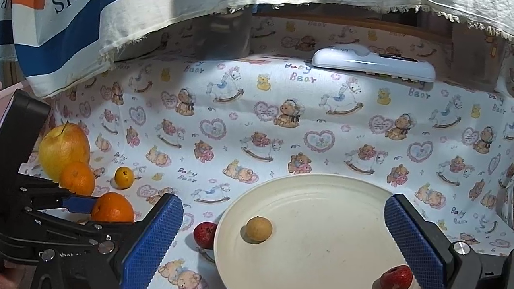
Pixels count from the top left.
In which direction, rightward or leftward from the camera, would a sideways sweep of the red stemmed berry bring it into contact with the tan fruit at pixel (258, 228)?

leftward

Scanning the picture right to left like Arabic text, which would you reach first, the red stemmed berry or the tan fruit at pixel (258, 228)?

the red stemmed berry

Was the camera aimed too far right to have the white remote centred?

no

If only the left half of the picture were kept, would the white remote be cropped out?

yes

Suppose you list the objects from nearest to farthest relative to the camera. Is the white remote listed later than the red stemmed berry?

yes

